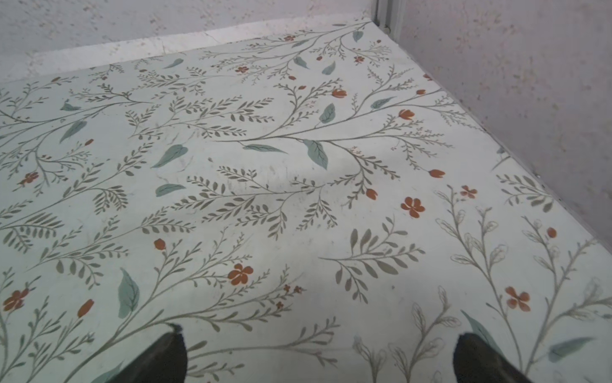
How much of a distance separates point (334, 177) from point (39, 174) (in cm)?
25.5

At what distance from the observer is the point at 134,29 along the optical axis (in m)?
0.41

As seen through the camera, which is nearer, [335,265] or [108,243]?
[335,265]

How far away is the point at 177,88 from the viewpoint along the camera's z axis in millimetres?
330

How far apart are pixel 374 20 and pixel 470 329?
1.436ft

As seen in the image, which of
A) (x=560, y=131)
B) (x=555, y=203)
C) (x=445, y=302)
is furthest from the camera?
(x=560, y=131)

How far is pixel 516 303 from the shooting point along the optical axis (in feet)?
0.51

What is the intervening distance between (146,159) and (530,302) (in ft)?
0.99

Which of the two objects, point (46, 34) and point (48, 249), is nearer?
point (48, 249)

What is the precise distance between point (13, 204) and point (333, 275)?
25.8 centimetres

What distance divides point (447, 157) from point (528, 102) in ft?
0.38

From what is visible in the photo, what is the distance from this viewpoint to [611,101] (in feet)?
0.64

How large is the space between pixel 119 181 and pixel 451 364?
0.873ft

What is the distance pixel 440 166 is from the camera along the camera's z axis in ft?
0.74

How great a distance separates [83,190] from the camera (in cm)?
24.1

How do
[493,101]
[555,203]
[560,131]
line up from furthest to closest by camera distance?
[493,101] > [560,131] > [555,203]

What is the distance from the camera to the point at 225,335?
15.9 centimetres

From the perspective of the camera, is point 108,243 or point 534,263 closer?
point 534,263

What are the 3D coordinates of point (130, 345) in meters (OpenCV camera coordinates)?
(-0.095, 0.078, 0.159)

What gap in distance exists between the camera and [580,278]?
0.527ft

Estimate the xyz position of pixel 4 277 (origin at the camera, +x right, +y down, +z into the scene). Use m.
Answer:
(-0.194, 0.052, 0.195)

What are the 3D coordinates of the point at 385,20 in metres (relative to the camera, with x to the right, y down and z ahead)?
(0.126, -0.250, 0.433)

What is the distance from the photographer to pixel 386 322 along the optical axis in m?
0.16
